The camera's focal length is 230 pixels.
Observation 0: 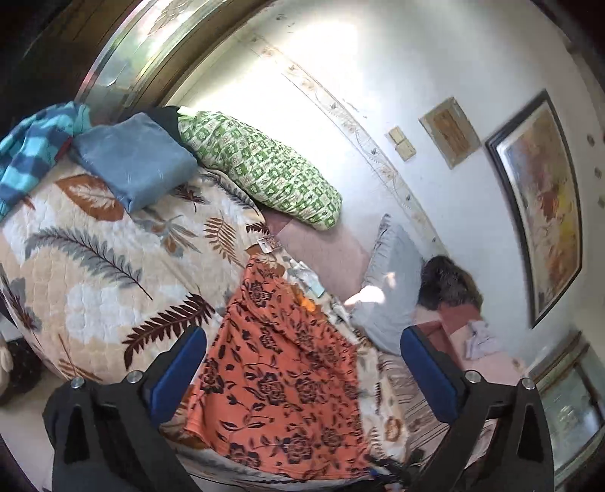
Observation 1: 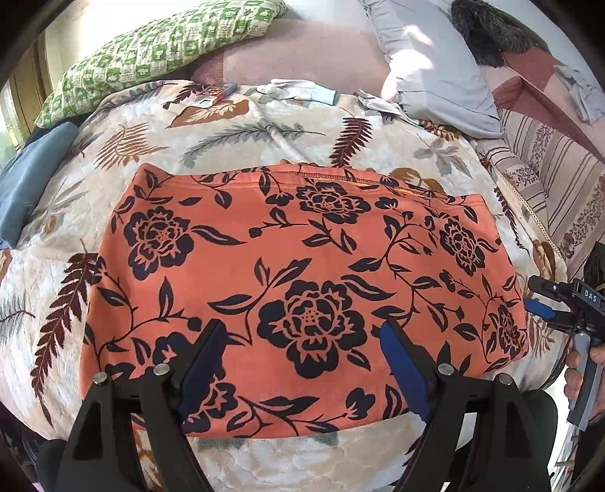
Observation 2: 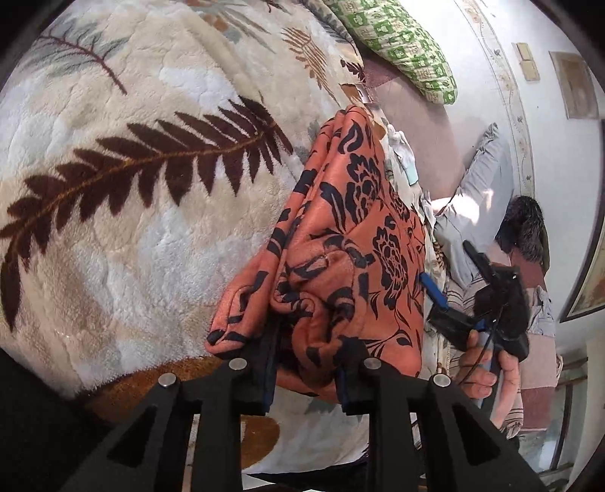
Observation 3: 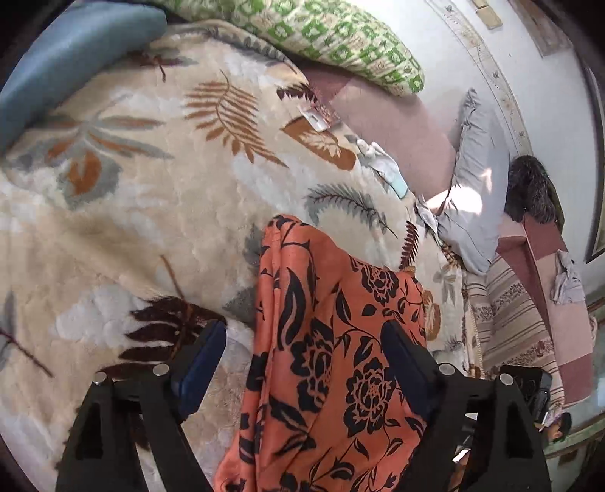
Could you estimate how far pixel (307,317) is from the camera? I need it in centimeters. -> 13.3 centimetres
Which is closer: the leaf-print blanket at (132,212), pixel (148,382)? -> pixel (148,382)
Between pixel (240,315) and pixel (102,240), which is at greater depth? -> pixel (240,315)
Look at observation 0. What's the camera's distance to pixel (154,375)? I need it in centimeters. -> 6.5 centimetres
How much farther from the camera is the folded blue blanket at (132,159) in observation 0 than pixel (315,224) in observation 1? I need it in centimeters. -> 14.8 centimetres
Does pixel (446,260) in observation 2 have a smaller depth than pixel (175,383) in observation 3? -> no
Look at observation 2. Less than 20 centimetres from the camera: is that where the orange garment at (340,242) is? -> yes
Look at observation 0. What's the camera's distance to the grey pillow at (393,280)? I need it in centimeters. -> 95.4 centimetres
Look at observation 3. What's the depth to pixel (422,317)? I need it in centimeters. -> 27.6 centimetres
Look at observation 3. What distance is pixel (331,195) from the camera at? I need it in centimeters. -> 31.8 centimetres
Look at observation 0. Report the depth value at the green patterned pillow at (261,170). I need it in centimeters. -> 70.7 centimetres
